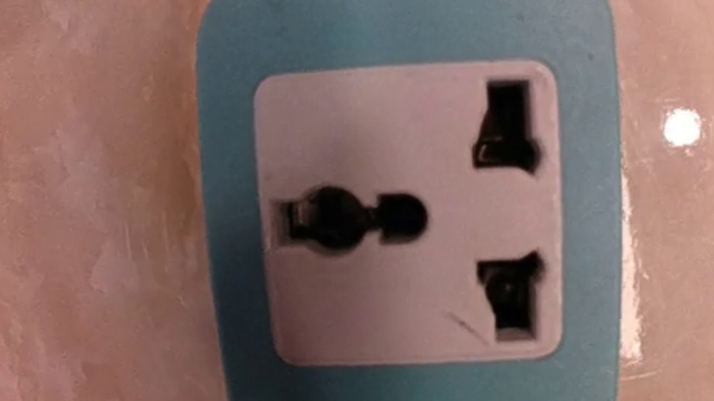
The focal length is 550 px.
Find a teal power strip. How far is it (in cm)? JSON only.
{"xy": [449, 3], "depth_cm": 5.6}
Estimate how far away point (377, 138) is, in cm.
5.8
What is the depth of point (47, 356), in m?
0.10
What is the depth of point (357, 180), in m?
0.06
